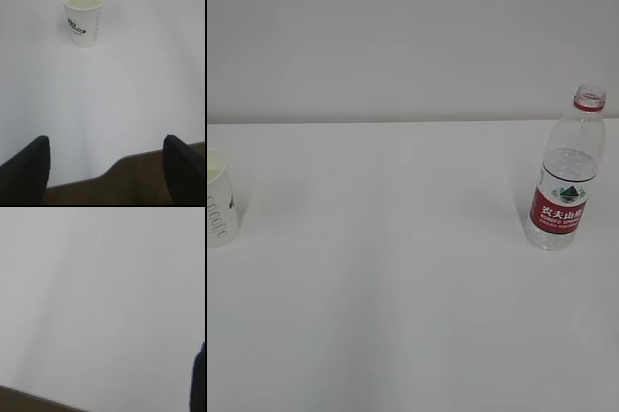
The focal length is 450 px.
point column 164, row 266 distance from viewpoint: 0.354 meters.
3D dist point column 117, row 333 to point column 163, row 393: 0.053 meters.
point column 113, row 223–point column 87, row 313 distance: 0.081 meters.
real distance point column 70, row 357 to point column 84, row 360: 0.010 meters.
point column 117, row 333 distance from viewpoint: 0.335 meters.
